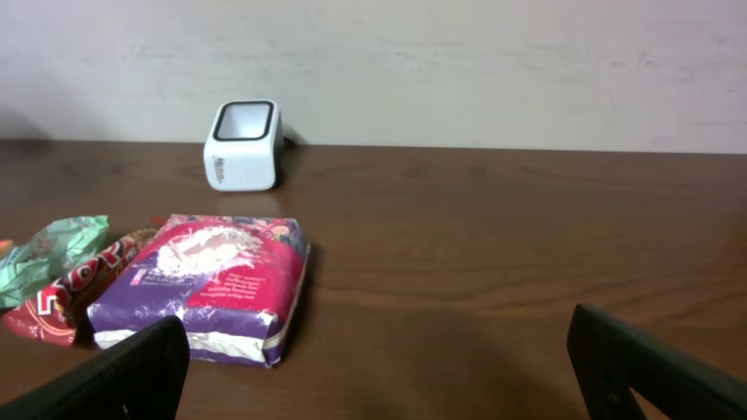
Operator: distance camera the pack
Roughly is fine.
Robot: 26 cm, roughly.
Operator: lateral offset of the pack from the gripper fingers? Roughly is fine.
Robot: Best guess: 11 cm left.
